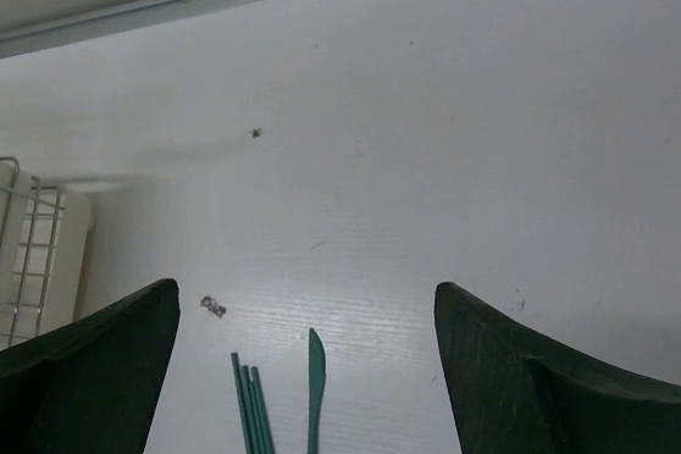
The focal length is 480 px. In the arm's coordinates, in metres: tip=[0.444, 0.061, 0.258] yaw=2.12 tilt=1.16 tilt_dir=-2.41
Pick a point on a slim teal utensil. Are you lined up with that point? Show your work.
Slim teal utensil: at (316, 348)
Spot straight below the gripper: (437, 329)
Gap right in the image ≈ -0.098 m
Gap up in the image ≈ -0.014 m
Image right, in the arm's axes = (cos(yaw), sin(yaw)) = (cos(2.12), sin(2.12)) = (-0.522, 0.853)
Image up, in the arm's axes = (-sin(yaw), cos(yaw)) = (-0.853, -0.522)
Move = gap right * image right + gap up * image up = -0.098 * (-0.522, 0.853) + (-0.014) * (-0.853, -0.522) = (0.063, -0.076) m
New position = tip + move = (0.444, 0.061) + (0.063, -0.076) = (0.507, -0.015) m
Length of the move = sqrt(0.063^2 + (-0.076)^2) = 0.099 m
Lined up (within 0.02 m)? 0.099 >= 0.02, so no
